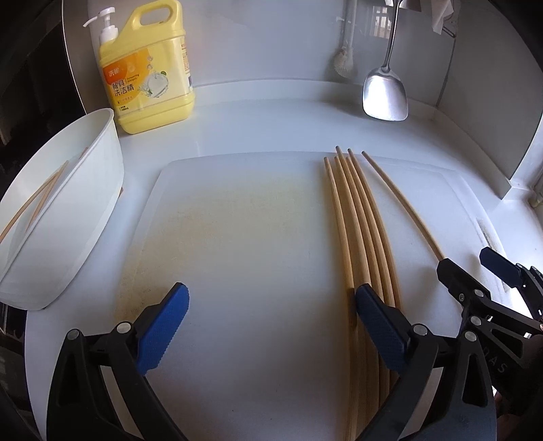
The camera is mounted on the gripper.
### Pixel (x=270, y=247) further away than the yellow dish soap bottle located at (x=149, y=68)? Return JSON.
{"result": false}

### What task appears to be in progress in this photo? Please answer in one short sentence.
Chopsticks appear to be being arranged side by side on a white board.

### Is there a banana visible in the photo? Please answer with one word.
No

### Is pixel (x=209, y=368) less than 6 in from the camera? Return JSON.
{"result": true}

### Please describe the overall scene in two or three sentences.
A worn, translucent white board lies on a pale counter, with several thin wooden sticks resembling chopsticks resting on it. A white bowl holding more sticks is at the left, a yellow pump bottle stands at the back, and metal and white utensils hang near the rear wall. Black gripper parts with blue pads reach in from the lower edge and the right side.

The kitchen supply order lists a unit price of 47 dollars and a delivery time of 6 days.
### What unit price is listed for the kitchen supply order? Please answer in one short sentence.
The listed unit price is 47 dollars.

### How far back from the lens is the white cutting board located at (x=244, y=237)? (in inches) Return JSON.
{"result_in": 5.6}

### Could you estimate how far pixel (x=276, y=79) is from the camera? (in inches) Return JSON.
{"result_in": 11.9}

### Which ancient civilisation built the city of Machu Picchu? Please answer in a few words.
The Inca civilisation

